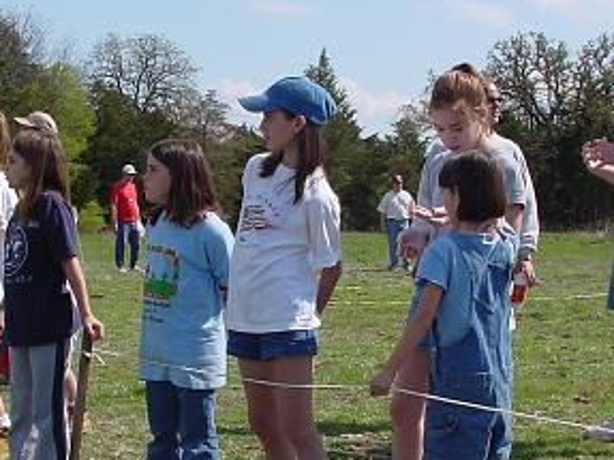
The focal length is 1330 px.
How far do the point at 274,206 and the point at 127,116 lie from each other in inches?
2623

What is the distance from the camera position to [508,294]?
555 centimetres

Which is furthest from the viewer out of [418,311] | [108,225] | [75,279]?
[108,225]

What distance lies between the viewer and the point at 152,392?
6.28 metres

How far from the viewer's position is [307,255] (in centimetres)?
574

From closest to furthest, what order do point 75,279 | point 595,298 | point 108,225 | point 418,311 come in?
point 418,311, point 75,279, point 595,298, point 108,225

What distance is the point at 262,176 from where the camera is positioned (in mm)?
5855

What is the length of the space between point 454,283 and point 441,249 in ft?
0.48

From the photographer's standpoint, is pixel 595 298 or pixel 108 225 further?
pixel 108 225

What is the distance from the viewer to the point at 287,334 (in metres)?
5.66

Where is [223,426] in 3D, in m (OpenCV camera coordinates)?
(-0.56, 1.32, 8.94)

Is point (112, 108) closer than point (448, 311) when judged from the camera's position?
No

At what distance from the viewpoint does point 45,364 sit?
21.4ft

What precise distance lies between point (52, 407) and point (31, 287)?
23.5 inches

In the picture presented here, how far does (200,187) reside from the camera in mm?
6253

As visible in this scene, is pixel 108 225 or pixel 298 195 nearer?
pixel 298 195

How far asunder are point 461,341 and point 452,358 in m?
0.08

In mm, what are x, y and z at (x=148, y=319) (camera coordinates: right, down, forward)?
(-741, 420, 6223)

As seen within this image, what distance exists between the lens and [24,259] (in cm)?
656

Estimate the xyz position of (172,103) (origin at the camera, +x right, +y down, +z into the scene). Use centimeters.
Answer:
(-778, -729, 7679)

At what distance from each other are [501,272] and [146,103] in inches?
2870

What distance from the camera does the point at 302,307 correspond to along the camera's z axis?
5684 millimetres

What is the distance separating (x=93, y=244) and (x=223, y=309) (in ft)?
114
